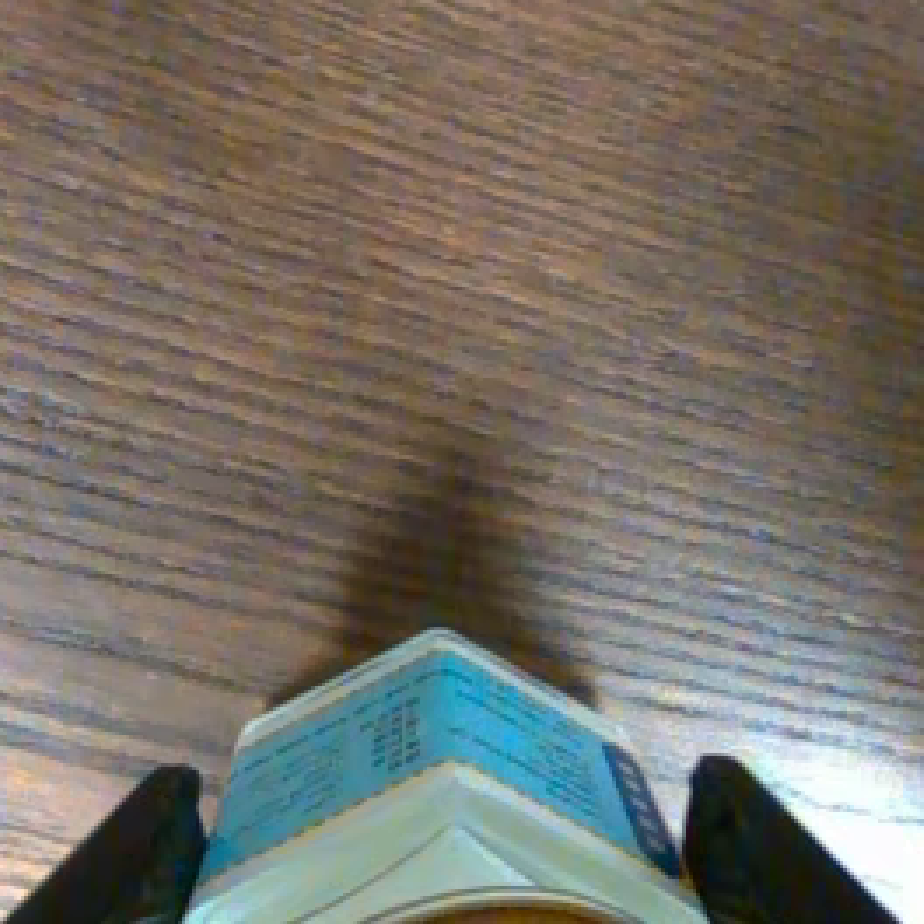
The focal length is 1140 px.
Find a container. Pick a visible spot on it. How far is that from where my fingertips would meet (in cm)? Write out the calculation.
Where the fingertips would meet: at (446, 826), depth: about 9.5 cm
Container: at (442, 820), depth: about 8.2 cm
Forward = object depth - fingertip depth = 8.2 - 9.5 = -1.3 cm
Right of the fingertips: about 0.0 cm
Down from the fingertips: about -0.5 cm
Straight-line distance = sqrt(forward^2 + right^2 + down^2) = sqrt((-1.3)^2 + 0.0^2 + (-0.5)^2) = 1.4 cm
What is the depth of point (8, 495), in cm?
10.9
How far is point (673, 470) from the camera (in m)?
0.113
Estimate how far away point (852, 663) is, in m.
0.118
